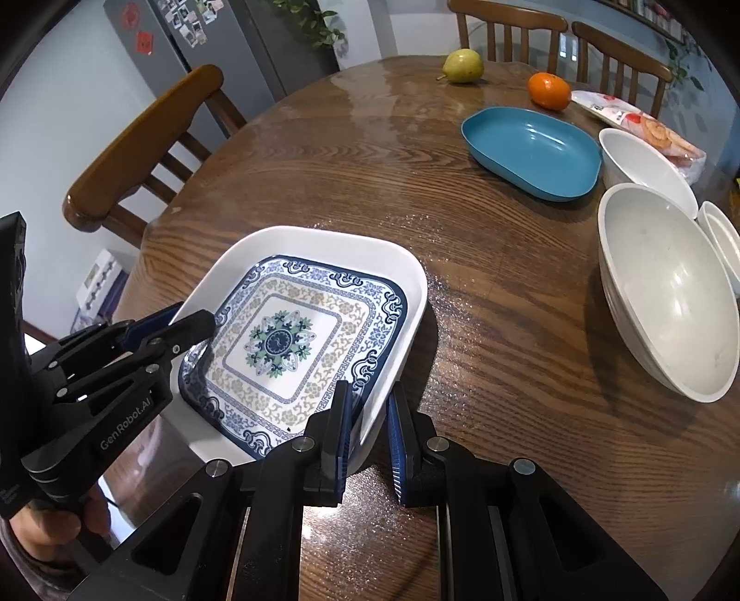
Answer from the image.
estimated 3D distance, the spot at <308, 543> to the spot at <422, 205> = 239 millimetres
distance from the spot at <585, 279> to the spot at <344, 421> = 177 millimetres
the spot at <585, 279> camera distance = 151 millimetres
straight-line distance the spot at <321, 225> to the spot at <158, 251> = 213 millimetres
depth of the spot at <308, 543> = 121 millimetres
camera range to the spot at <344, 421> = 95 millimetres
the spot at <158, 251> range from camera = 261 millimetres
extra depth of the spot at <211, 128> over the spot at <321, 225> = 829 millimetres
